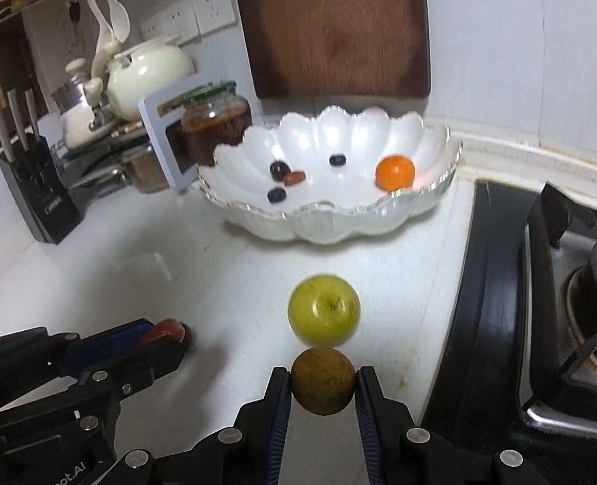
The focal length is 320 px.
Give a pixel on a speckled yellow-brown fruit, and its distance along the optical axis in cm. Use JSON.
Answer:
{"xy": [323, 381], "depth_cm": 10.5}

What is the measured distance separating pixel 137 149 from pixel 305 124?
0.271 metres

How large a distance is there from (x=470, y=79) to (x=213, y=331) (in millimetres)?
417

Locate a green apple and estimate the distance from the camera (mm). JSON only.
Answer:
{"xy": [323, 310], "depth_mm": 189}

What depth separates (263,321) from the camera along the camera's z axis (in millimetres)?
242

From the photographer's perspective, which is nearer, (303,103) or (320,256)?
(320,256)

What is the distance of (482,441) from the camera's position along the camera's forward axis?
12.8cm

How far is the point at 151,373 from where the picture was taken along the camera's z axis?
118mm

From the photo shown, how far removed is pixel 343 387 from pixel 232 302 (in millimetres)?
177

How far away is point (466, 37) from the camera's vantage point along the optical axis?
0.295 m

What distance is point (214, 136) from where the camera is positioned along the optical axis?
407mm

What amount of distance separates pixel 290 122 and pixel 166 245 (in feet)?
0.789

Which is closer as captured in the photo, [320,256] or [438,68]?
[320,256]

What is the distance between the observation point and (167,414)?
0.189m

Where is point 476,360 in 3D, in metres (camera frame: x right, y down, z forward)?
(0.116, 0.074, 0.171)

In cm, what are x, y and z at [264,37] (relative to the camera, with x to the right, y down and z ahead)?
(-5.5, -31.1, 40.1)

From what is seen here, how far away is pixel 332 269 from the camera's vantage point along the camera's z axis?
27.3cm

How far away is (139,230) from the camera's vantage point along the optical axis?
0.424 metres

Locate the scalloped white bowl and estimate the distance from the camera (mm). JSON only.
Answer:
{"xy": [360, 226], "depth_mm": 246}

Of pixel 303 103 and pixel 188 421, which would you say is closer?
pixel 188 421
